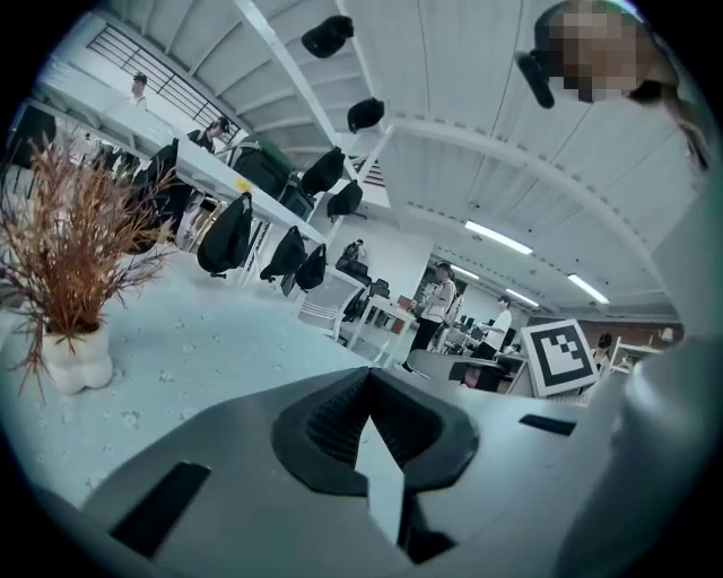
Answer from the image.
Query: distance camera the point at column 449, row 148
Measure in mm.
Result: Maybe 1720 mm.
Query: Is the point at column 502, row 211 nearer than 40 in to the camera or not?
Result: No.
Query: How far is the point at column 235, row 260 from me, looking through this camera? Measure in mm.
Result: Around 453 mm.
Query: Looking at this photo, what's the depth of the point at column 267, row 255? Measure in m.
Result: I'd estimate 1.207 m.
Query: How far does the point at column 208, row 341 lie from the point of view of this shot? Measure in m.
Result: 0.277 m, roughly.
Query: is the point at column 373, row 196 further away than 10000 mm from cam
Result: No.
